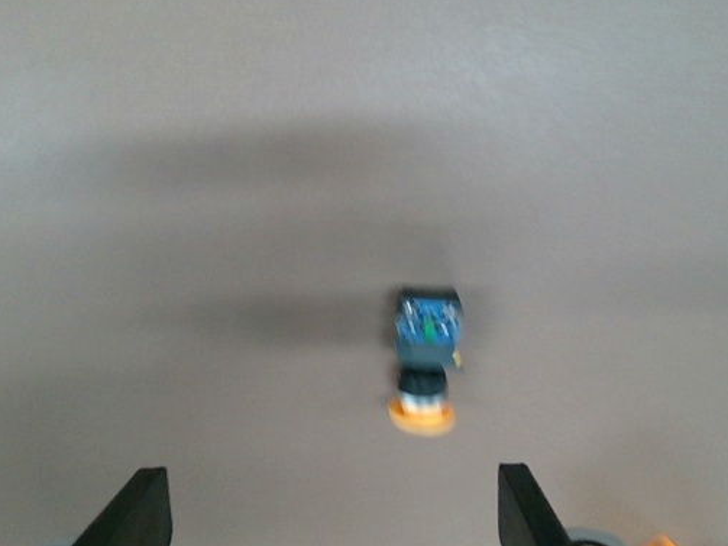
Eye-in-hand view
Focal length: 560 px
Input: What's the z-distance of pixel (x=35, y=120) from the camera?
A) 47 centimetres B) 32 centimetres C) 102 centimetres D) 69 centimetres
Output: B) 32 centimetres
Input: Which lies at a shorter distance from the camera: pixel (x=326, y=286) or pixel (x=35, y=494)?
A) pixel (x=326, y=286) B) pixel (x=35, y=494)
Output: A) pixel (x=326, y=286)
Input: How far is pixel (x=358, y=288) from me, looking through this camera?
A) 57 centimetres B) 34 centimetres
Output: B) 34 centimetres
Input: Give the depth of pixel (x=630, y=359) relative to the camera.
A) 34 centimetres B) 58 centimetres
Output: A) 34 centimetres
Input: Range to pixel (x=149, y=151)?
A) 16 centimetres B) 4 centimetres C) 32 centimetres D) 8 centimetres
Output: C) 32 centimetres
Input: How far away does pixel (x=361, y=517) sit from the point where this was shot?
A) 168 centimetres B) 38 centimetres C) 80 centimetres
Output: B) 38 centimetres
